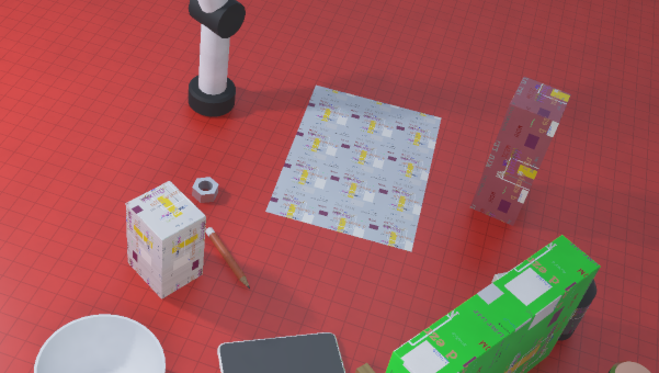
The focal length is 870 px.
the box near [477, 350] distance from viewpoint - 88.5 cm
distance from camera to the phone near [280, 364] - 104.2 cm
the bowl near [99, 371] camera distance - 100.5 cm
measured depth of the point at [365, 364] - 105.0 cm
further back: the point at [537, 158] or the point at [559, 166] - The point at [559, 166]
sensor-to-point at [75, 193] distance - 119.2 cm
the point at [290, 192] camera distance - 125.2 cm
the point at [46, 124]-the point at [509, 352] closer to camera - The point at [509, 352]
